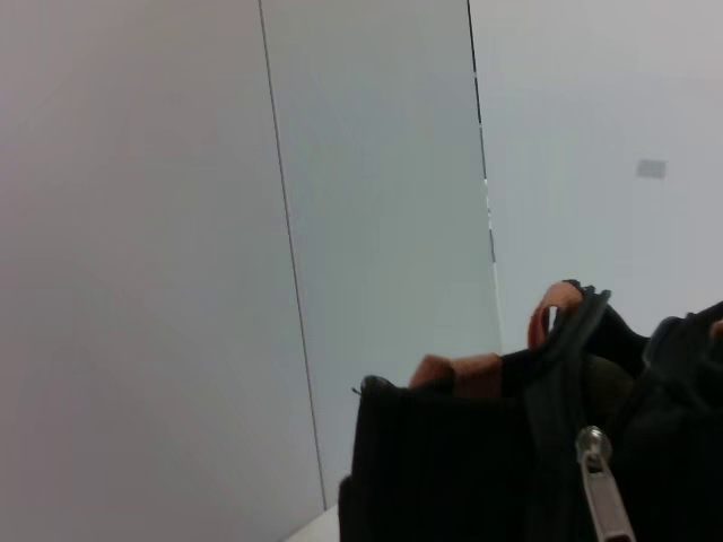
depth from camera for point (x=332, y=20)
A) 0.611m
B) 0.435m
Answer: A)
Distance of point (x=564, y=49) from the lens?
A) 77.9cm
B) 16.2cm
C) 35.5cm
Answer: A)
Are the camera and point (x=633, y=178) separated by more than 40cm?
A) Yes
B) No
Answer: A)
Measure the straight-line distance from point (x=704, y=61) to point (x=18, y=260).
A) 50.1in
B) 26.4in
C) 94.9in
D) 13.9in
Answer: B)
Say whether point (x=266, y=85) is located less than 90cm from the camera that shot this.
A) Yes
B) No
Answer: A)
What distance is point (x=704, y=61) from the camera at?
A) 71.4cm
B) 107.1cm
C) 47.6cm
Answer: A)
